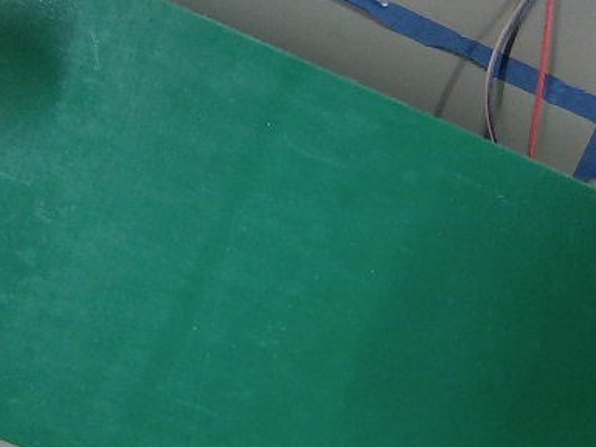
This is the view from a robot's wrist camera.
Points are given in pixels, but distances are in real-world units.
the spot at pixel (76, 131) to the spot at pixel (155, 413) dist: 9.4 centimetres
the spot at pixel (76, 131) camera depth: 22.3 centimetres
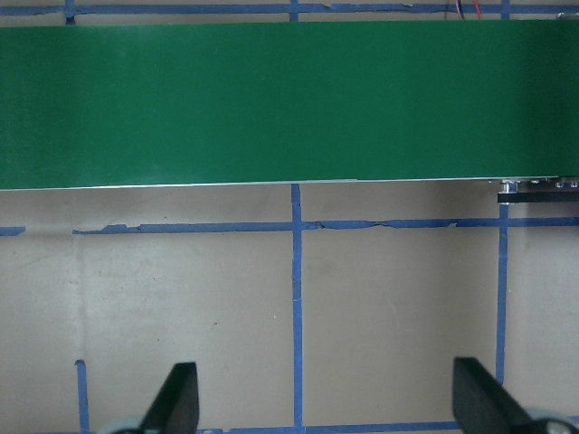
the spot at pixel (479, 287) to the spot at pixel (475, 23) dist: 28.6 centimetres
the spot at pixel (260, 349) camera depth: 48.9 centimetres
